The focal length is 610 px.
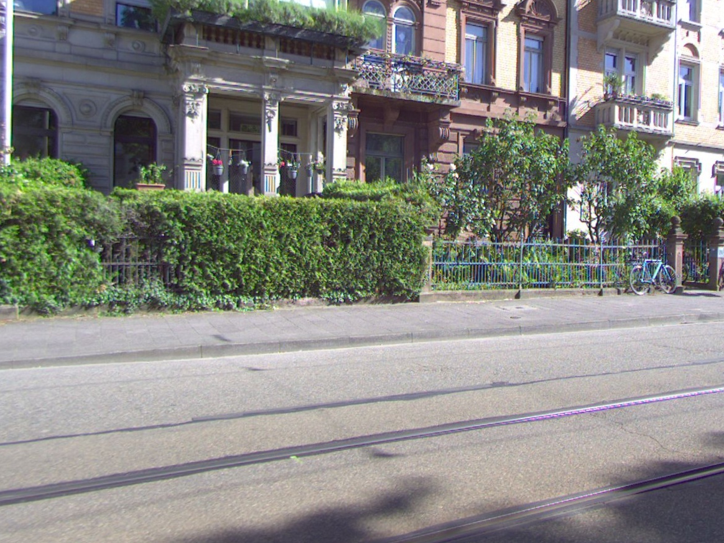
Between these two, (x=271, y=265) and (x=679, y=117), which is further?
(x=679, y=117)

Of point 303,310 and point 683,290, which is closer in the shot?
point 303,310

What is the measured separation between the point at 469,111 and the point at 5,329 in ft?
47.4

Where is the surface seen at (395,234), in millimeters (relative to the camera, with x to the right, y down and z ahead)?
(668, -676, 11738)

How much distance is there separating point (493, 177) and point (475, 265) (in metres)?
2.54

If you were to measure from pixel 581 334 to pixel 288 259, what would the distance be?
5150 millimetres

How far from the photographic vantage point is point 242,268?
35.1ft

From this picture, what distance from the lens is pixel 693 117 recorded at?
77.5 feet

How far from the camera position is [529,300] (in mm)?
12561

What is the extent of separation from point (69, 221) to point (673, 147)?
2196cm

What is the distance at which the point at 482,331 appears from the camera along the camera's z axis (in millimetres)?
9697

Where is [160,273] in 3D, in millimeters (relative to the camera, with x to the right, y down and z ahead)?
(-3341, 32, 10524)

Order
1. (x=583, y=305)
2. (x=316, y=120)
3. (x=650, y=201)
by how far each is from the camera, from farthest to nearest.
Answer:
(x=650, y=201), (x=316, y=120), (x=583, y=305)

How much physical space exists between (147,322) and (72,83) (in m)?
8.14

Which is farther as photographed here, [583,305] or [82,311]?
[583,305]

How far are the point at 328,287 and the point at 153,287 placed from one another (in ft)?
9.81

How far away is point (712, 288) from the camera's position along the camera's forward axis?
15281mm

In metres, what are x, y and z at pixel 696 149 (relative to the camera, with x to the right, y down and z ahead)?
(13.67, -4.76, 23.77)

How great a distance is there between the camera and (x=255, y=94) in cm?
1468

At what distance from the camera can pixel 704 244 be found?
54.5 ft

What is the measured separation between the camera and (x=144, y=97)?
15582 mm

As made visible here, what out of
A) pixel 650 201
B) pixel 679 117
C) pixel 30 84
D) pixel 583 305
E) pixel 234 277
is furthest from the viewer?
pixel 679 117

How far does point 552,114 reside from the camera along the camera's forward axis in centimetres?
2075
